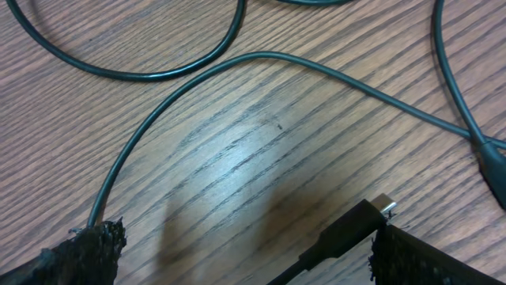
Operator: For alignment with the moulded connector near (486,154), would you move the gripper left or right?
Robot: Right.
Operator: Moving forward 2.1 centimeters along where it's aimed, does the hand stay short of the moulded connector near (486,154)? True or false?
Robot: True.
